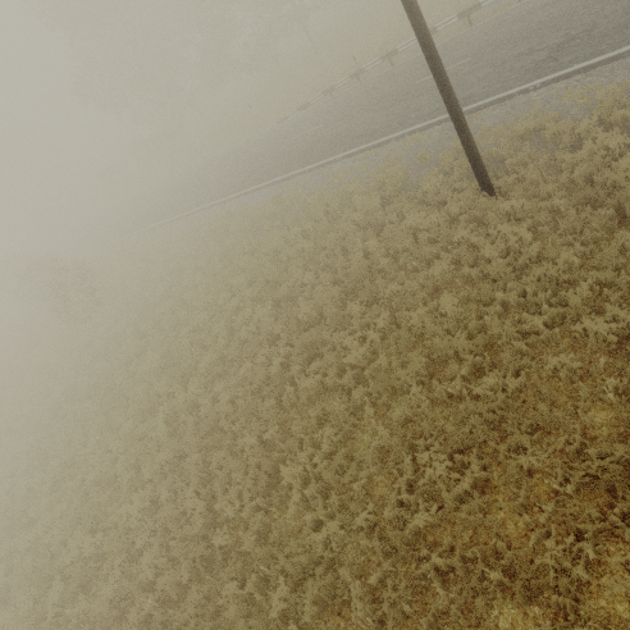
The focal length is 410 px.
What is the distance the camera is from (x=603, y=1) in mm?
12814

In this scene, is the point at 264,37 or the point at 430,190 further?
the point at 264,37

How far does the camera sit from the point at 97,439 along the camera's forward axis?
45.7 feet

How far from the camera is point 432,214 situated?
1075 cm

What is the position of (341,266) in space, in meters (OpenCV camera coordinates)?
(0.77, -1.48, 12.34)

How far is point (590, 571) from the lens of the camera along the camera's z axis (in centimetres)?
561

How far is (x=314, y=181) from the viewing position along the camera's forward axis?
57.0 feet

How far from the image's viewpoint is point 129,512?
10.3 metres

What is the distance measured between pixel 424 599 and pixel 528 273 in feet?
20.0

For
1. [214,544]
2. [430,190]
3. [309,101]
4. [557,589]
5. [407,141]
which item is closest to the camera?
[557,589]

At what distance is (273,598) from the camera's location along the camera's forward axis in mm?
7411

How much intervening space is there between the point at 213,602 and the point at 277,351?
18.7 feet

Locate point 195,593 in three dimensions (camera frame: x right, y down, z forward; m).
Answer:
(-2.24, 5.14, 7.88)

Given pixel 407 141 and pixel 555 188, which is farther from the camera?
pixel 407 141

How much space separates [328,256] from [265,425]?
5.92 metres

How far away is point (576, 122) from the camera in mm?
10077

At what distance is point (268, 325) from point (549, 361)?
737cm

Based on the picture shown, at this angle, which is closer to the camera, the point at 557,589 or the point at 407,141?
the point at 557,589

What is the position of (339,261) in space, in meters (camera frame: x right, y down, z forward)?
(0.73, -1.63, 12.24)

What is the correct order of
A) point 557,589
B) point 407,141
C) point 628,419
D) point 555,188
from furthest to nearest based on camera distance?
point 407,141 → point 555,188 → point 628,419 → point 557,589

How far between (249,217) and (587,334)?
1388cm

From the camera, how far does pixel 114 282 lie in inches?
925
